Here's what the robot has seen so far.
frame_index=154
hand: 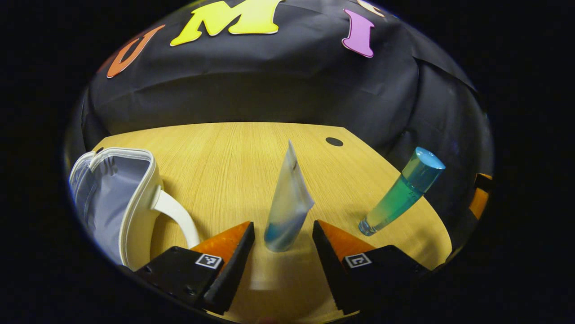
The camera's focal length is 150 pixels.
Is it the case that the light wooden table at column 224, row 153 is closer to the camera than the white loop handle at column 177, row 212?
No
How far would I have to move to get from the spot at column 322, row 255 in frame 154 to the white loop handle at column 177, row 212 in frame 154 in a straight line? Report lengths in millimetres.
149 millimeters
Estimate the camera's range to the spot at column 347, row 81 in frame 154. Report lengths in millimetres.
397 millimeters
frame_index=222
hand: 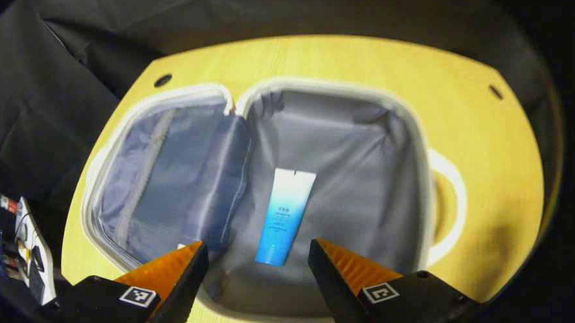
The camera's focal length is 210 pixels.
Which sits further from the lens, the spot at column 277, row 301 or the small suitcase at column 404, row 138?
The small suitcase at column 404, row 138
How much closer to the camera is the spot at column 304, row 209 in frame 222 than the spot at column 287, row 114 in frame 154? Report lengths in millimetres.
223 millimeters
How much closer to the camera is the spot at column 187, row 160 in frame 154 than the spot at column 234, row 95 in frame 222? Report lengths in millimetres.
104 millimeters
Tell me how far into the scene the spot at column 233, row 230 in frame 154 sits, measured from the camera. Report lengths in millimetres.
118 millimeters
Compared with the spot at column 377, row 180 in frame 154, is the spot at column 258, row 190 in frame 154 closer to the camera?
Yes
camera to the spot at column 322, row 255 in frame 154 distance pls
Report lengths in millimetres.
97 millimeters
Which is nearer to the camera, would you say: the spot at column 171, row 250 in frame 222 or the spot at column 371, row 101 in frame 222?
The spot at column 171, row 250 in frame 222
